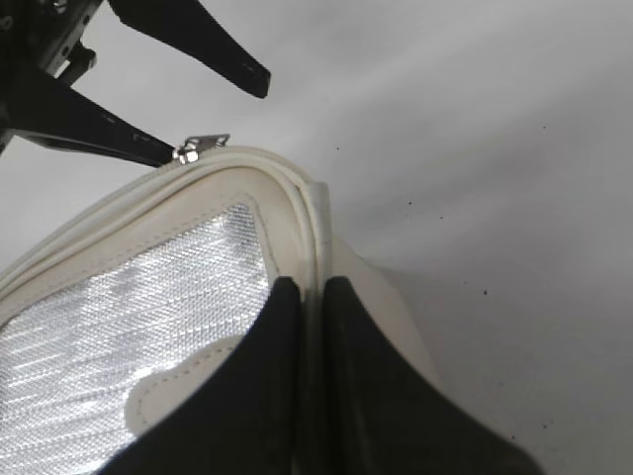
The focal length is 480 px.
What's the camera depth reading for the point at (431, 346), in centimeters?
23.1
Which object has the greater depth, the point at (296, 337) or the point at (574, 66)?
point at (574, 66)
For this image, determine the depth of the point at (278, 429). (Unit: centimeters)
6.4
